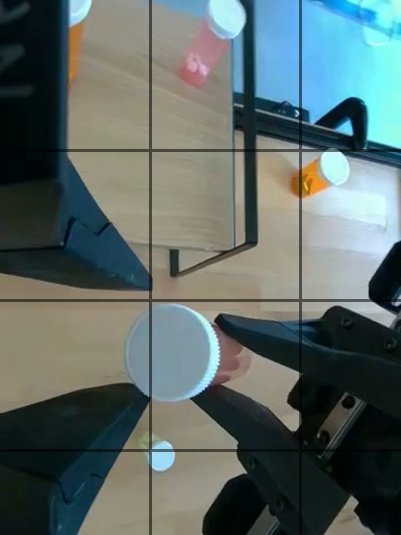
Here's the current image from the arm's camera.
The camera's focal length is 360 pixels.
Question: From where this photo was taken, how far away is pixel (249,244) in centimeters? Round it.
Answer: 28 cm.

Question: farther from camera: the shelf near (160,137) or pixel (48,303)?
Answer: Pixel (48,303).

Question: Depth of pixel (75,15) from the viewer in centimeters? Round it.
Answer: 21 cm.

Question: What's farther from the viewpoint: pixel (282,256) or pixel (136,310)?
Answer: Pixel (282,256).

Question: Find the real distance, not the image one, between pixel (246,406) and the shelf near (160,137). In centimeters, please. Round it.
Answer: 23 cm.

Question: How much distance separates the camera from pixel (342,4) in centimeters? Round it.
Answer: 175 cm.

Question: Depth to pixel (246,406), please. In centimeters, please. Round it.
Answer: 15 cm.

